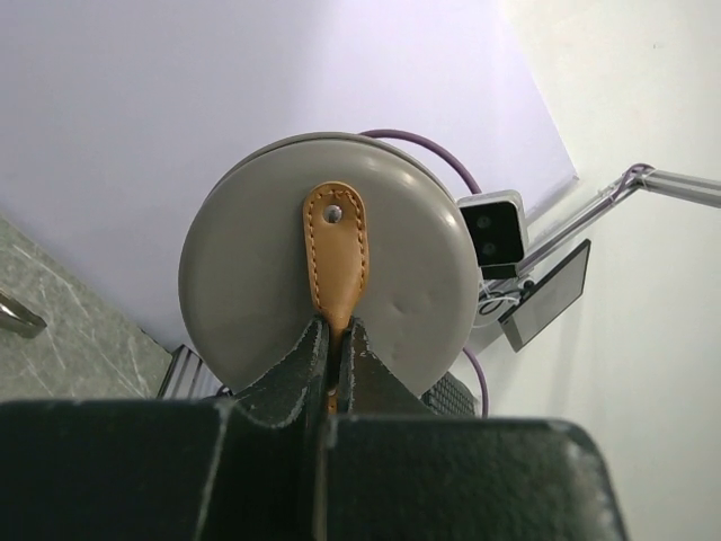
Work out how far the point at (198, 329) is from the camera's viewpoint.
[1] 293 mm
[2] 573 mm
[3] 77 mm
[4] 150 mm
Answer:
4
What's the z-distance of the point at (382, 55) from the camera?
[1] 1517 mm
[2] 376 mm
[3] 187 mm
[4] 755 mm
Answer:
4
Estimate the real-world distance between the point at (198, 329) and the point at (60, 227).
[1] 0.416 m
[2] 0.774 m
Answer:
2
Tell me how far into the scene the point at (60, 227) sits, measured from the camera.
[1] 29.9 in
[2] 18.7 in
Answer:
1
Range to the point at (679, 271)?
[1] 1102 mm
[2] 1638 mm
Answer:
1
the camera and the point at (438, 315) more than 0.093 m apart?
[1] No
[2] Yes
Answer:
2
